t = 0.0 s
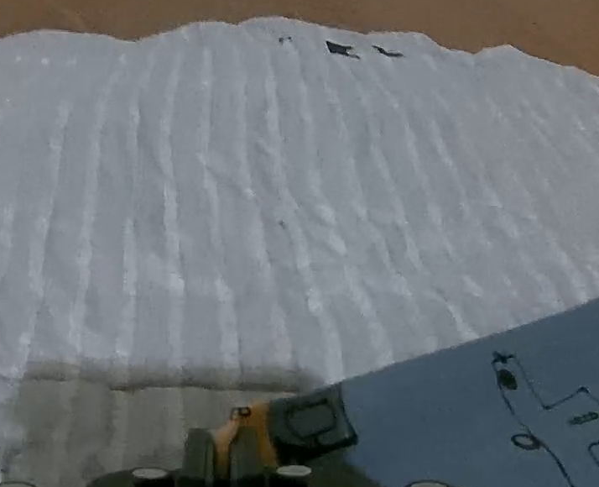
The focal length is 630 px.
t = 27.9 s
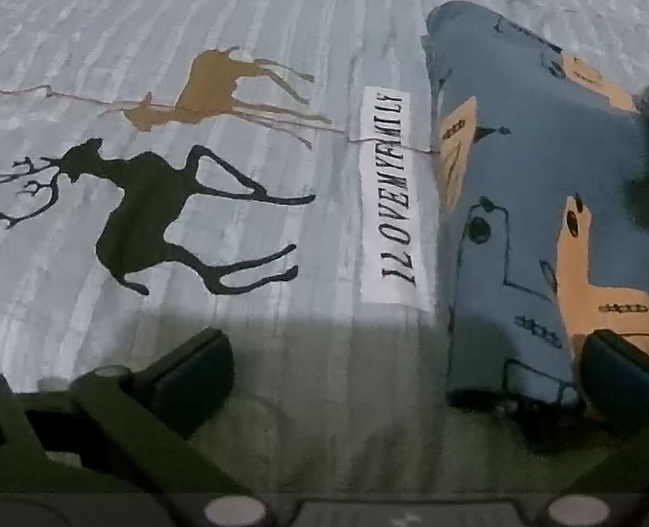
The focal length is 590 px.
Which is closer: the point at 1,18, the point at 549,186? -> point at 549,186
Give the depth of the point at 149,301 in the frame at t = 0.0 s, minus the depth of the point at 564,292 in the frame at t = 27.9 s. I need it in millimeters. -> 66
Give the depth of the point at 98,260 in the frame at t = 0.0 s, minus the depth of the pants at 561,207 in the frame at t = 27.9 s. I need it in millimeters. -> 63
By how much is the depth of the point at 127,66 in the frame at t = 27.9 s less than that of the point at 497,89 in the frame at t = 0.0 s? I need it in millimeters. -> 167
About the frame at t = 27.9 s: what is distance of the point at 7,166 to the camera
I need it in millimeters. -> 198
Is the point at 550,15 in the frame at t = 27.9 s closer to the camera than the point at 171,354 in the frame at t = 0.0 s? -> no
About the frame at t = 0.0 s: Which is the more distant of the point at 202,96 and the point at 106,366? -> point at 202,96
